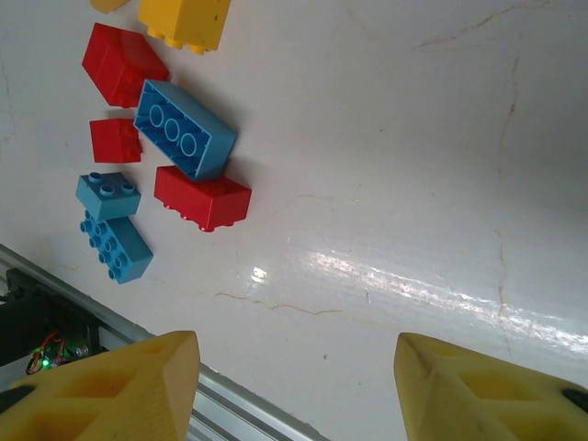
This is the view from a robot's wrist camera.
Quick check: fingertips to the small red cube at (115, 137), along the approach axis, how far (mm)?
185 mm
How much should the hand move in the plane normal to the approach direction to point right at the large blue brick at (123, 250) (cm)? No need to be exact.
13 cm to the left and 7 cm down
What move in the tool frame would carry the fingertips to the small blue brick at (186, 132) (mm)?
63 mm to the left, 24 mm up and 139 mm forward
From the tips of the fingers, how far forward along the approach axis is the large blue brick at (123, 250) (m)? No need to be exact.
0.16 m
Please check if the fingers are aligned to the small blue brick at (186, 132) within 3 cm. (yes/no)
no
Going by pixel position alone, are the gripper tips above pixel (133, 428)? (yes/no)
yes
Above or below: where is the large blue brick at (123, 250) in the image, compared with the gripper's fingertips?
above
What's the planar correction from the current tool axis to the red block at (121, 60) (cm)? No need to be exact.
10 cm to the left and 6 cm up
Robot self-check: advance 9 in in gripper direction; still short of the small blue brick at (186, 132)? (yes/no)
no
